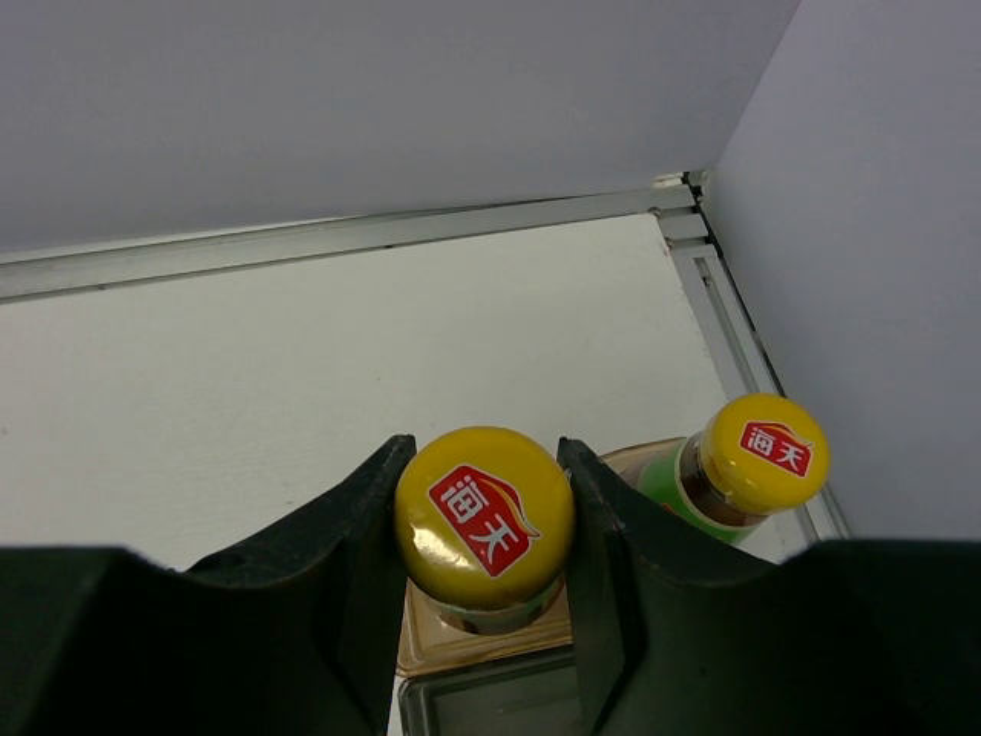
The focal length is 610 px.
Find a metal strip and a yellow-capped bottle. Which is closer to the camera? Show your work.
Metal strip: pixel (46, 275), depth ~ 40.9 cm
Yellow-capped bottle: pixel (485, 506), depth ~ 10.1 cm
Depths: 10.1 < 40.9
Closer to the camera: yellow-capped bottle
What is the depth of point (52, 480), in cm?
34.1
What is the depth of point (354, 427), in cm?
36.3
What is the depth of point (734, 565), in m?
0.07
